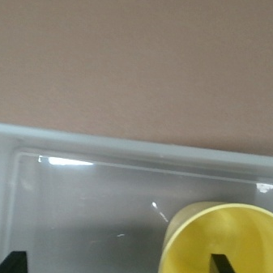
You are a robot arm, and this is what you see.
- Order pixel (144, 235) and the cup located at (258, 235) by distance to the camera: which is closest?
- the cup located at (258, 235)
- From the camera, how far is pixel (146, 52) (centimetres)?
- 25.0 centimeters
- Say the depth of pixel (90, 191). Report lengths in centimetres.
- 24.2 centimeters
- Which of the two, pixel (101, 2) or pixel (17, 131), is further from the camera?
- pixel (101, 2)
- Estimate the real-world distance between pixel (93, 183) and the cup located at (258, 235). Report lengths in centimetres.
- 12.4 centimeters
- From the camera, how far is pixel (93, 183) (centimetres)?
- 24.2 centimeters
